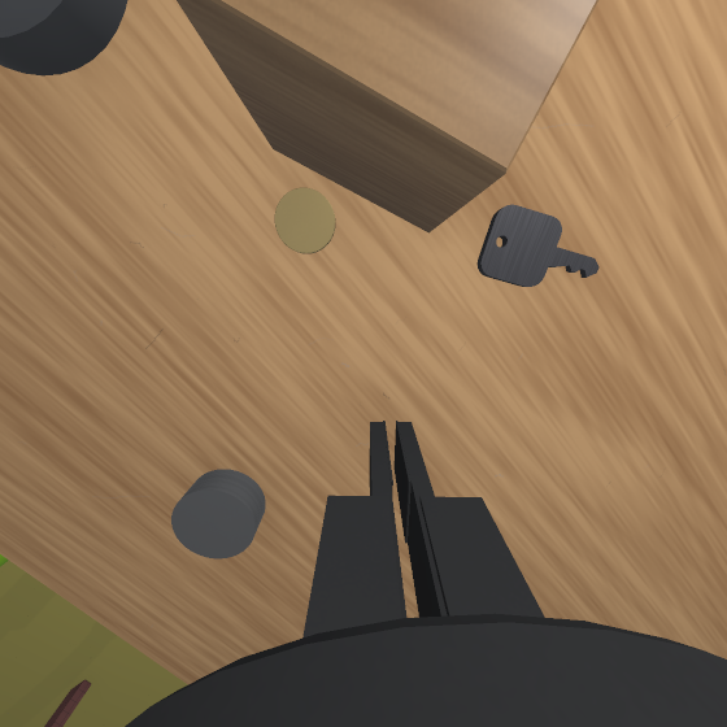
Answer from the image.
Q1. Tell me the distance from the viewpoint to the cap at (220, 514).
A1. 12 cm

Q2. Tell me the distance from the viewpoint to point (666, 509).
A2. 14 cm

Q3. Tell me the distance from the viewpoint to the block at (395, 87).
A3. 5 cm

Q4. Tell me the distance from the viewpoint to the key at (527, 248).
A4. 11 cm

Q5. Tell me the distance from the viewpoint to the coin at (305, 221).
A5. 11 cm

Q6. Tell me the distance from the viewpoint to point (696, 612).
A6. 16 cm

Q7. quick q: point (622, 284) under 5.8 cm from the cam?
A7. no

